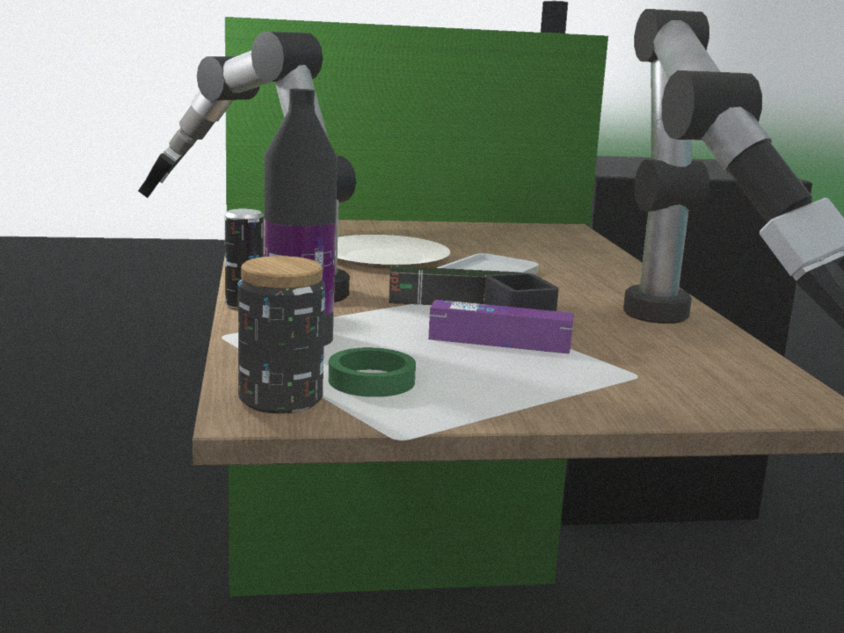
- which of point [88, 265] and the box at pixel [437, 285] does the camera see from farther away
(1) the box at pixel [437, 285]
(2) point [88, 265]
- 2
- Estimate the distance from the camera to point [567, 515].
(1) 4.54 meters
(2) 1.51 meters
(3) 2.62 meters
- 3
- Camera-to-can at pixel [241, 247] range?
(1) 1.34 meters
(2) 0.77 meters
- 1
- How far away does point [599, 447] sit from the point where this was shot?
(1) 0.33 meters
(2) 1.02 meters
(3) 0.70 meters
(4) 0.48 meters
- 2
